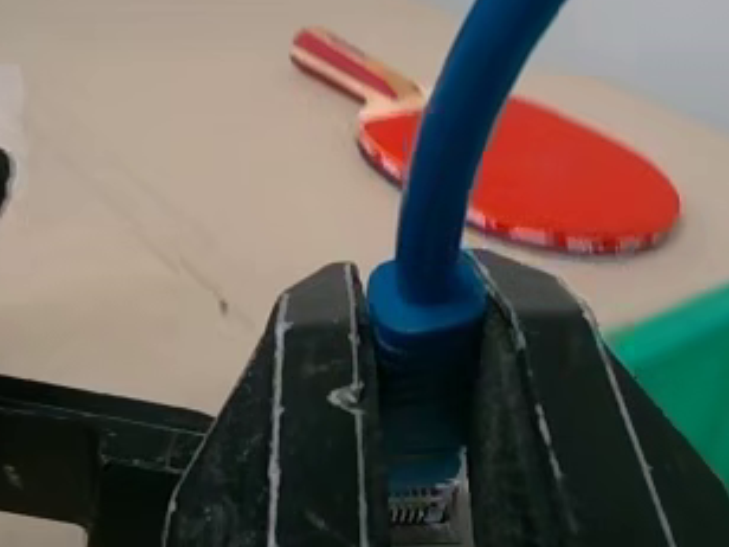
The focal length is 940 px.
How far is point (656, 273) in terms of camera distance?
432 mm

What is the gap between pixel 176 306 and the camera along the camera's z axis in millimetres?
333

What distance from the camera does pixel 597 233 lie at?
1.429 ft

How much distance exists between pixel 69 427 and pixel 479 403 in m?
0.07

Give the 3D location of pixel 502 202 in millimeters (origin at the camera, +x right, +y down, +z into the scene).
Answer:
(65, -34, 446)

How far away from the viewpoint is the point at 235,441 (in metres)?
0.07

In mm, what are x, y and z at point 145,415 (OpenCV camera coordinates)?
(-33, 21, 142)

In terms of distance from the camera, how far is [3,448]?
137 millimetres

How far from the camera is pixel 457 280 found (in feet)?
0.28

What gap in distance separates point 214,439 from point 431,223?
0.02 meters

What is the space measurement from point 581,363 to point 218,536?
1.21 inches

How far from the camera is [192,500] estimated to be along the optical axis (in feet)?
0.22

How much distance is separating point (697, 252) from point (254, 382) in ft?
1.39

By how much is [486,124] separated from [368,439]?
25 millimetres

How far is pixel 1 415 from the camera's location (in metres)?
0.14

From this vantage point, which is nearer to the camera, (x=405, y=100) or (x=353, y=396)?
(x=353, y=396)

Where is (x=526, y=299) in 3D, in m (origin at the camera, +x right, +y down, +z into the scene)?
(0.014, 0.002, 0.082)

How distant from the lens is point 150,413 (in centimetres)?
14.3
